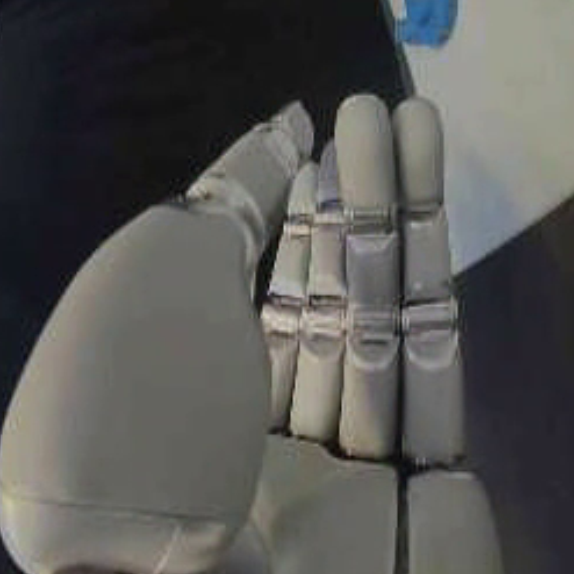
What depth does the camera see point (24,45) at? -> It's roughly 81.1 centimeters from the lens.
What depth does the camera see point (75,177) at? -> It's roughly 67.9 centimeters from the lens.
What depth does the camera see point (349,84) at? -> It's roughly 64.7 centimeters from the lens.
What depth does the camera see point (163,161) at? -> It's roughly 65.6 centimeters from the lens.
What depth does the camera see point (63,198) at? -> It's roughly 67.2 centimeters from the lens.
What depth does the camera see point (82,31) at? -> It's roughly 76.7 centimeters from the lens.
